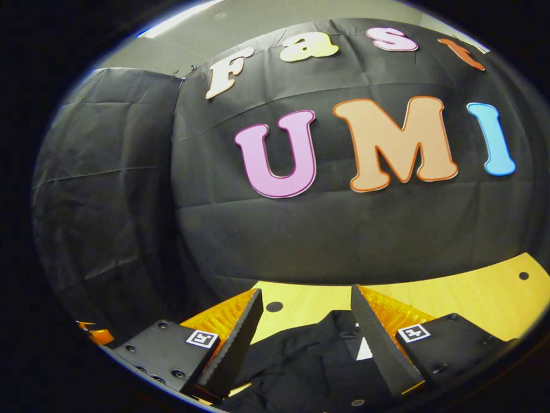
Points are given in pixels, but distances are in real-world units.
The direct distance between point x=450, y=201 and point x=154, y=314 works out to 1282 mm.
The direct distance between point x=332, y=188 and point x=262, y=132 works out to 308 mm.
The direct distance between point x=392, y=303 and point x=250, y=223 works out to 609 mm.
